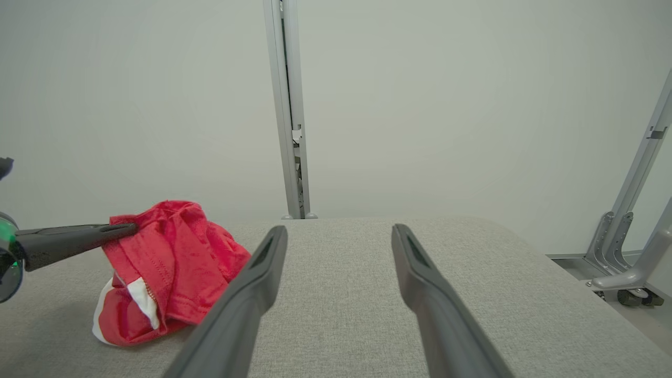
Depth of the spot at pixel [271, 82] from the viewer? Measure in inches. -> 25.3 in.
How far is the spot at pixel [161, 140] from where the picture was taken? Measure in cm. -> 68.9 cm.
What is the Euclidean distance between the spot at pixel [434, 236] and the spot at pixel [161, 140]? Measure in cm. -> 72.4 cm.
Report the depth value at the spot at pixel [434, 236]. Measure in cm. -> 41.2 cm.
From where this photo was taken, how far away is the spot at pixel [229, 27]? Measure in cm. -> 59.0 cm.
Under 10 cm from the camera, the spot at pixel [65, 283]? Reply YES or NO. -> NO.
